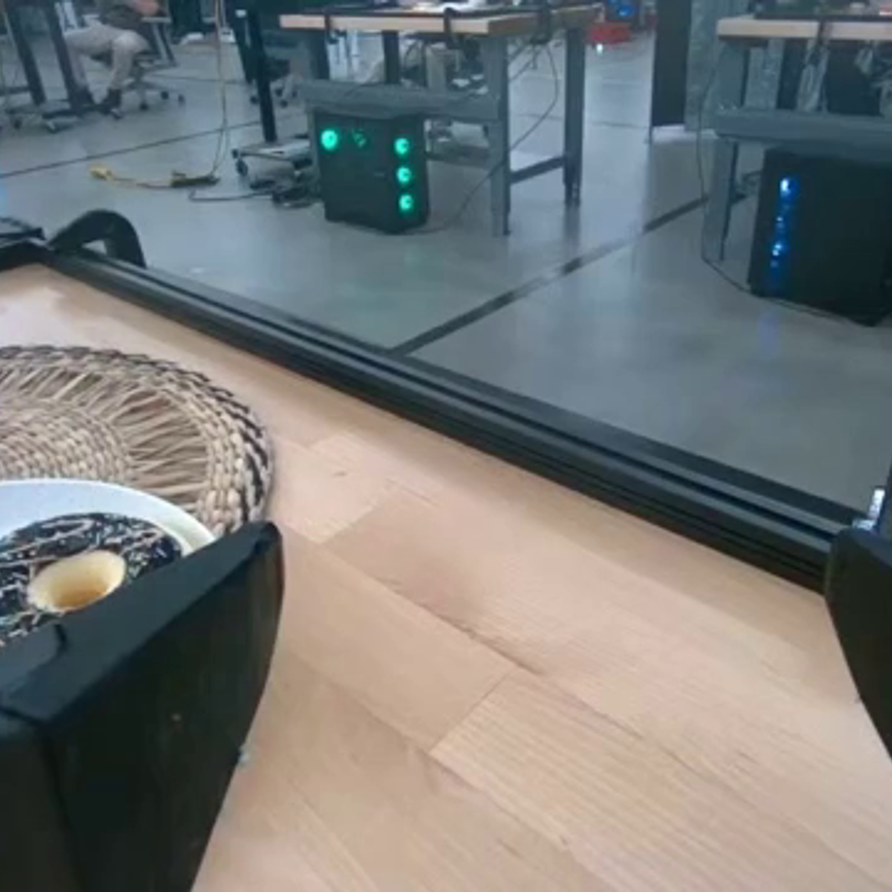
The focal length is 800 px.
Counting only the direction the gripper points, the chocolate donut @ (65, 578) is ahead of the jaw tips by 156 mm.
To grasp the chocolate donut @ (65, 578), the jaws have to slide left.
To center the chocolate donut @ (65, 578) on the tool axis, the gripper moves 160 mm left and 90 mm down.
